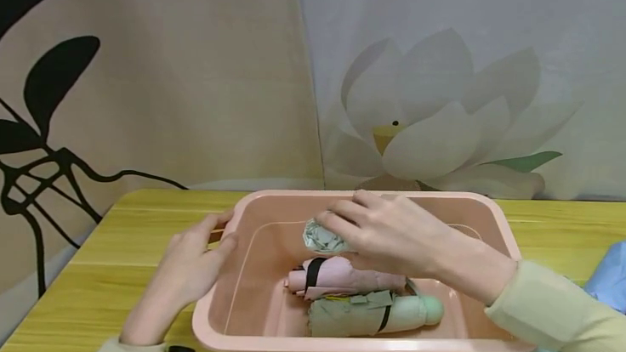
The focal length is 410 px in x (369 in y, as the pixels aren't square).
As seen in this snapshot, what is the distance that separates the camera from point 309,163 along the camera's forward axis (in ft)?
2.326

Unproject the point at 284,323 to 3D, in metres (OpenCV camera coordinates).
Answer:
(-0.036, 0.213, 0.531)

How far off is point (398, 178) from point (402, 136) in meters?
0.098

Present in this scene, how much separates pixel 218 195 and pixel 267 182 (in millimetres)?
105

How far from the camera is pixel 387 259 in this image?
1.089 ft

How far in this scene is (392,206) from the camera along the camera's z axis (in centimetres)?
34.0

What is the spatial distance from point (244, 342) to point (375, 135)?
16.00 inches

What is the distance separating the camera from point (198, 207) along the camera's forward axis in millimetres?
777

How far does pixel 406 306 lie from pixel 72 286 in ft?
1.559

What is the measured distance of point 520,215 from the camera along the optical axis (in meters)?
0.688

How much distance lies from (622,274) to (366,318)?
1.159 ft

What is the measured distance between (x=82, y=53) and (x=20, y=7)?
0.080 meters

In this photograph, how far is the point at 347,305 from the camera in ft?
1.630

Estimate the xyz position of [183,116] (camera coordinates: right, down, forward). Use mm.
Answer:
(-199, -102, 668)

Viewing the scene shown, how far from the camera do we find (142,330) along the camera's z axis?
364 mm

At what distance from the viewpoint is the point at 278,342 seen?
0.360m

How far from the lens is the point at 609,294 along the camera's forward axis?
47.3 centimetres

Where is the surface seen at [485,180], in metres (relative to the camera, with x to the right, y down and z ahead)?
(0.310, 0.008, 0.702)
